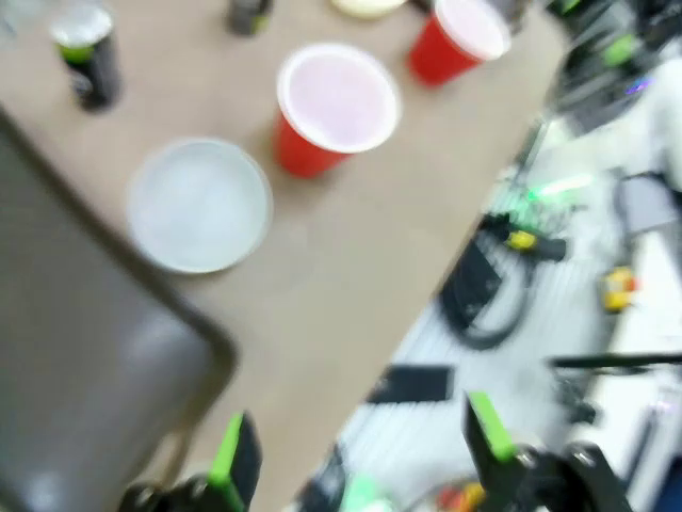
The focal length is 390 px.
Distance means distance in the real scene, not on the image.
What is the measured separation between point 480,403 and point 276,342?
241 mm

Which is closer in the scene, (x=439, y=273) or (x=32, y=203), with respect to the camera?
(x=32, y=203)

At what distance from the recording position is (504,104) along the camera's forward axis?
0.47 m

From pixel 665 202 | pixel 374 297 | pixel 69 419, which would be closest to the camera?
pixel 69 419

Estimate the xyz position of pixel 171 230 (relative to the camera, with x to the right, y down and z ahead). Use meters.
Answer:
(-0.139, -0.029, 0.312)

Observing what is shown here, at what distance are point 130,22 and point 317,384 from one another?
1.369ft

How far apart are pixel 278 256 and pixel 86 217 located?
0.17 m

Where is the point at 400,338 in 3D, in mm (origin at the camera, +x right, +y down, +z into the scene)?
(67, 73, 374)

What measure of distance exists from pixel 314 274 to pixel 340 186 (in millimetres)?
90

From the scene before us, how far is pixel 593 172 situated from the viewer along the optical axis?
0.59 m

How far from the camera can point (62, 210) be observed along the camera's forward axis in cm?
27.5

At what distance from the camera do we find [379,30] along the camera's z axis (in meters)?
0.41

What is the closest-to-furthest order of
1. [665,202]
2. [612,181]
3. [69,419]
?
[69,419] → [612,181] → [665,202]

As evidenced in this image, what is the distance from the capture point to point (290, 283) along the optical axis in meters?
0.35

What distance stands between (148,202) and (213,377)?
0.16m

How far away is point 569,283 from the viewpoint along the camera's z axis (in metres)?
0.67

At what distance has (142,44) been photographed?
318 millimetres

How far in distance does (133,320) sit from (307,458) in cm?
19.9

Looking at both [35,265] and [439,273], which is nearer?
[35,265]

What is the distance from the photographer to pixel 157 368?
0.29 m

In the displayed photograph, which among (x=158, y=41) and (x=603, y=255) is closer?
(x=158, y=41)

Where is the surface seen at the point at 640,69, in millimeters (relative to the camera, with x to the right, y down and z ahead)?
(1548, -976, 1305)

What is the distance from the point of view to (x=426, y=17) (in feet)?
1.44
